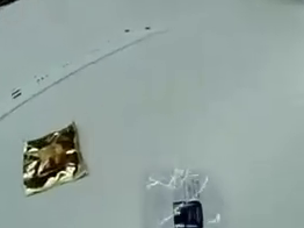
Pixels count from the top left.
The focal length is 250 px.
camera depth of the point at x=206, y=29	393 millimetres
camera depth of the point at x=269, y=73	297 millimetres
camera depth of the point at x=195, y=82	287 millimetres
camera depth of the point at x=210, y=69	306 millimetres
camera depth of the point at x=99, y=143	229 millimetres
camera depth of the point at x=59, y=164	214 millimetres
